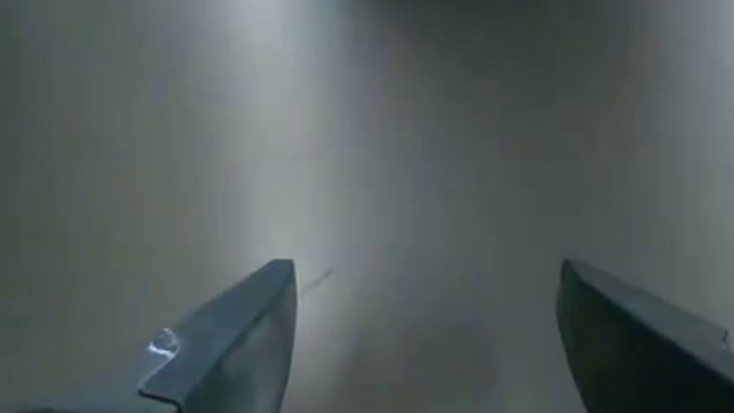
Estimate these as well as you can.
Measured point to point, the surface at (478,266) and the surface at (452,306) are 0.020 m apart.
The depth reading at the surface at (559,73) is 0.262 m.
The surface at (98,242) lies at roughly 0.244 m from the camera.
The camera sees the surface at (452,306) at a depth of 0.236 m.
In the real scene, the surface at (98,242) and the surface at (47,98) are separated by 0.071 m, point to point.
